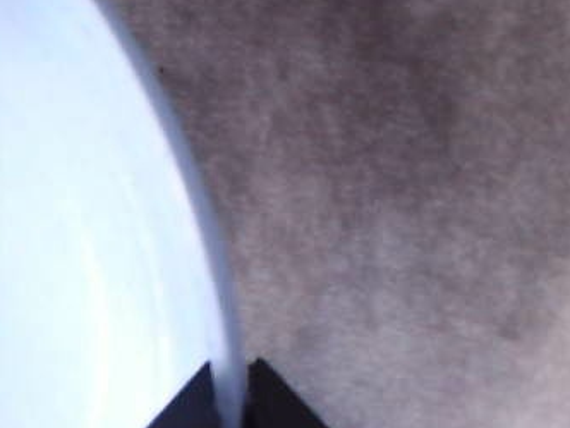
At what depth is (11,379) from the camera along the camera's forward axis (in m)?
0.16

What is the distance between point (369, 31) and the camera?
0.575ft

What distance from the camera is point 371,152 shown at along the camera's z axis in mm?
177

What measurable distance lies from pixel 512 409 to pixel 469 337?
17 millimetres

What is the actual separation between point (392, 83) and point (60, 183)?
0.248ft

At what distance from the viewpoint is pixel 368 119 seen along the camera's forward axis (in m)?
0.18

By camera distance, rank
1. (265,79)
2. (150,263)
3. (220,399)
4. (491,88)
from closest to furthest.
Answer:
(220,399), (150,263), (491,88), (265,79)

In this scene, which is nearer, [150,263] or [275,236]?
[150,263]

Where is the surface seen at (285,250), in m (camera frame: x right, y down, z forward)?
(0.000, 0.009, 0.192)

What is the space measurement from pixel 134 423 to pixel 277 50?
9.4cm

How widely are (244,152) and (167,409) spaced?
0.335 feet

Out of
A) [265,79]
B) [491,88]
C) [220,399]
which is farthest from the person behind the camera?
[265,79]

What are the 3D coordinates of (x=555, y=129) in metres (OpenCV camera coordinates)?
(0.053, -0.017, 0.157)

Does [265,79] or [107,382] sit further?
[265,79]

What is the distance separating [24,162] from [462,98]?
91 mm

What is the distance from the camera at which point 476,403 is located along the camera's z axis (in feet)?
0.56

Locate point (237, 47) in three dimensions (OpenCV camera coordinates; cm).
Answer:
(-1.2, -4.2, 19.4)

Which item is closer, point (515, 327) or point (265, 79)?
point (515, 327)

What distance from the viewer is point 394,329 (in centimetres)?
17.8

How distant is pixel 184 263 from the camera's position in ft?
0.44

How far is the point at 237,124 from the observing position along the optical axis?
7.72 inches

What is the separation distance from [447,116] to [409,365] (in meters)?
0.06

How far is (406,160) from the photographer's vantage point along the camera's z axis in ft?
0.57
